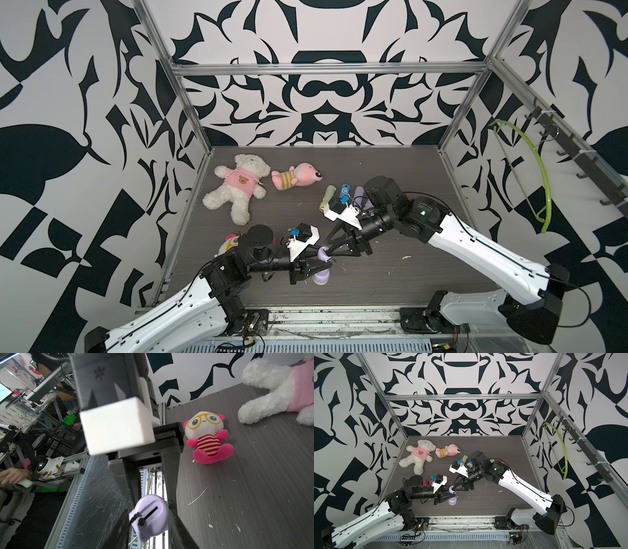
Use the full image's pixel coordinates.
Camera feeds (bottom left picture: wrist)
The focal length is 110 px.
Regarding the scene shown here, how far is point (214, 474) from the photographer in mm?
354

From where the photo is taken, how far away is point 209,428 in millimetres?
358

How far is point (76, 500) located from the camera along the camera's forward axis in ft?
1.836

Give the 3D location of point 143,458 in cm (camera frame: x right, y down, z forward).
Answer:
(-1.0, 0.7, 13.6)

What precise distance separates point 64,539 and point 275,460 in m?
0.819

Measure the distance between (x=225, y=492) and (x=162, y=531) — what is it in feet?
0.986

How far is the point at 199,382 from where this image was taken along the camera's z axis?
0.566m

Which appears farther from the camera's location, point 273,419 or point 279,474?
point 273,419

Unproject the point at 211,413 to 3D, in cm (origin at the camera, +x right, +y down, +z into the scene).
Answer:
(21.2, -12.5, 38.4)

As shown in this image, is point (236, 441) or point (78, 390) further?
point (236, 441)

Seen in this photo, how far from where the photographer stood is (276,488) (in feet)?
0.911

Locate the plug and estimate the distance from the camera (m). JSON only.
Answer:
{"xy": [141, 521], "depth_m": 0.102}

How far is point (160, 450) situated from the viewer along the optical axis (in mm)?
123

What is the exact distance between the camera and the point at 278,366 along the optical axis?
0.320 m

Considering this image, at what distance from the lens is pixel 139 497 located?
0.147 metres

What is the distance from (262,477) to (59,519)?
0.836 meters

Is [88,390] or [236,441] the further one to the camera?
[236,441]

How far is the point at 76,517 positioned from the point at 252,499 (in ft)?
2.195
